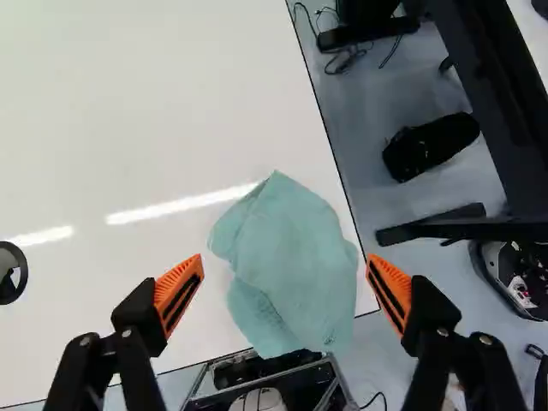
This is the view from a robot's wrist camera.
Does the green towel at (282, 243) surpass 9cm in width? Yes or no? Yes.
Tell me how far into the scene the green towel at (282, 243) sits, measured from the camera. 23.7cm.
